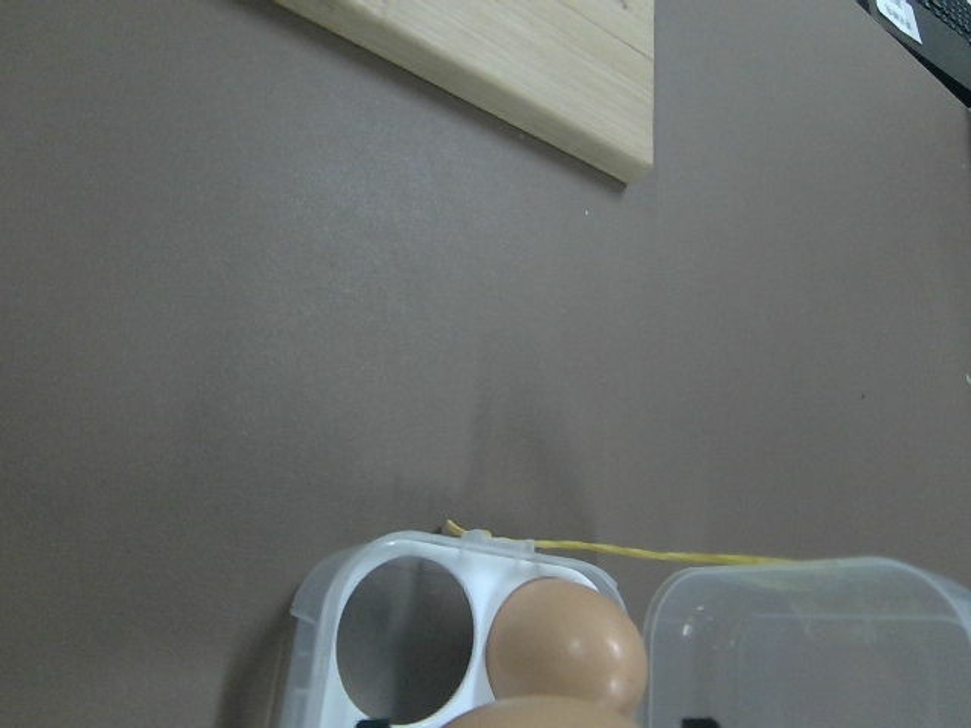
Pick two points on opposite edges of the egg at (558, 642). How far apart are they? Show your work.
Physical size ~ 4.4 cm
Edges: (489, 634), (645, 653)
Size in pixels = sqrt((645 - 489)**2 + (653 - 634)**2) = 157 px
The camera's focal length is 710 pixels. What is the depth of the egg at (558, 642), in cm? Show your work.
Distance from the camera = focal length * physical size / size in pixels = 710 * 4.4 / 157 = 19.9 cm
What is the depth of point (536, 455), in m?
0.268
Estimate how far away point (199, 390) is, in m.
0.207
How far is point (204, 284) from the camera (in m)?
0.216
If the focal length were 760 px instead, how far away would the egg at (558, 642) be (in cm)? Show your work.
Distance from the camera = focal length * physical size / size in pixels = 760 * 4.4 / 157 = 21.3 cm
